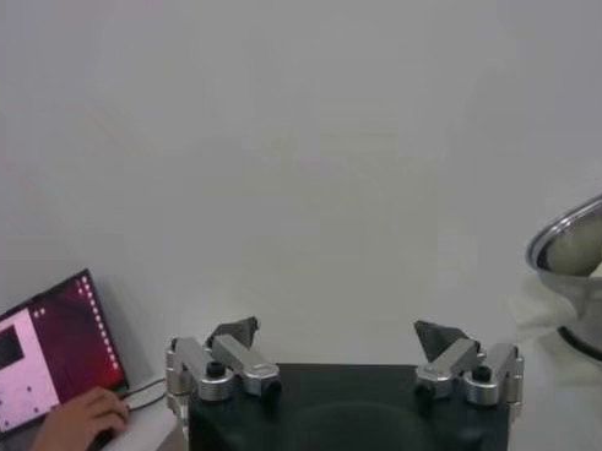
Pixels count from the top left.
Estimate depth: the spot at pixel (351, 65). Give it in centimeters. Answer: 69.1 cm
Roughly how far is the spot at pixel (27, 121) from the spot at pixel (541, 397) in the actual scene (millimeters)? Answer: 1041 mm
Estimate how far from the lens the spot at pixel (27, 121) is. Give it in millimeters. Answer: 857 mm
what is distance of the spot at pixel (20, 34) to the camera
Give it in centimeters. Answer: 84.6 cm
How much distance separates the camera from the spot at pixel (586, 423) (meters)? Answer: 0.438 m
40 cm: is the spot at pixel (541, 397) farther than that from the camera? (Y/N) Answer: Y
